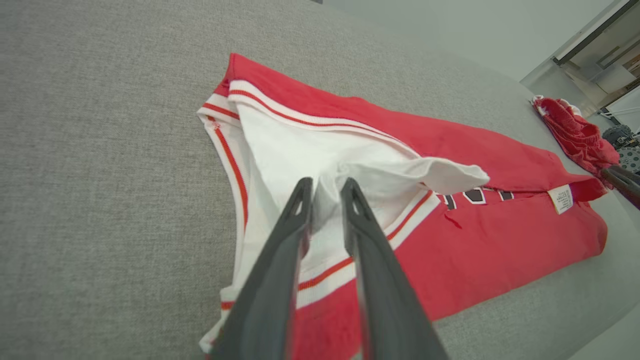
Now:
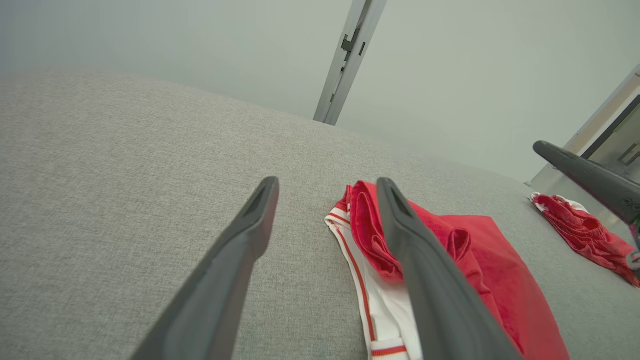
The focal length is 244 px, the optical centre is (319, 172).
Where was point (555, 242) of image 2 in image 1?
[552, 147]
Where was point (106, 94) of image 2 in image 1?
out of view
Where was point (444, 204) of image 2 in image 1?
[458, 109]
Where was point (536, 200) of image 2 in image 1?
[538, 103]
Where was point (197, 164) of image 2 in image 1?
[154, 59]
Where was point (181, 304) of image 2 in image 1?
on the gripper
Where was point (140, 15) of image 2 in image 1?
out of view
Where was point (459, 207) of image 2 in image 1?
[472, 112]
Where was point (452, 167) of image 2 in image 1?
[462, 64]
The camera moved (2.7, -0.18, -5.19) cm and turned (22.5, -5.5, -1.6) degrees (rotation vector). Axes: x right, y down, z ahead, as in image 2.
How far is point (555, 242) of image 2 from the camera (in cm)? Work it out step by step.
Match in image 1: (552, 147)
Lens distortion: too large to triangulate
Depth ≈ 38.1 cm
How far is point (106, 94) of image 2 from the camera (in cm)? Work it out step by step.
Match in image 1: out of view, so can't triangulate
Depth ≈ 30.4 cm
